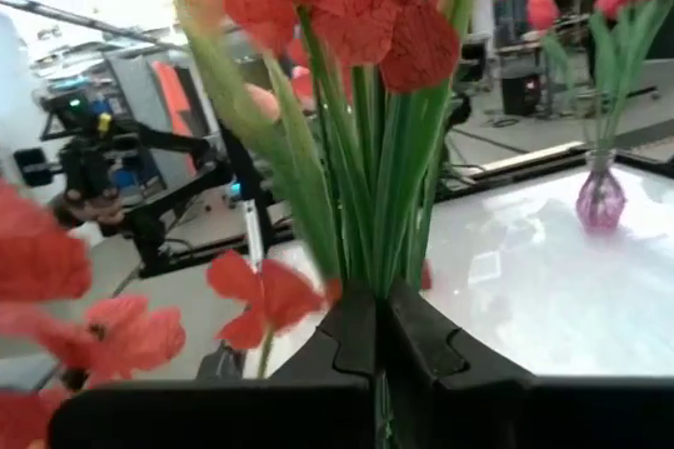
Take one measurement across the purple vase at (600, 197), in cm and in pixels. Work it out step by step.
Actual size ≈ 11.4 cm
Edges: (600, 151), (600, 232)
Apparent size = 232 - 151 = 81 px
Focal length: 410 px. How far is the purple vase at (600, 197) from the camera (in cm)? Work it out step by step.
Distance from the camera = focal length · actual size / apparent size = 410 · 11.4 / 81 = 57.7 cm
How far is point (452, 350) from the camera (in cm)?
6.6
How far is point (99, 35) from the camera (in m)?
4.171
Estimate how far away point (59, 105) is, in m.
0.678
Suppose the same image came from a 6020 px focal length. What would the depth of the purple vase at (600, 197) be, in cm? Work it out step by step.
Distance from the camera = focal length · actual size / apparent size = 6020 · 11.4 / 81 = 847.3 cm
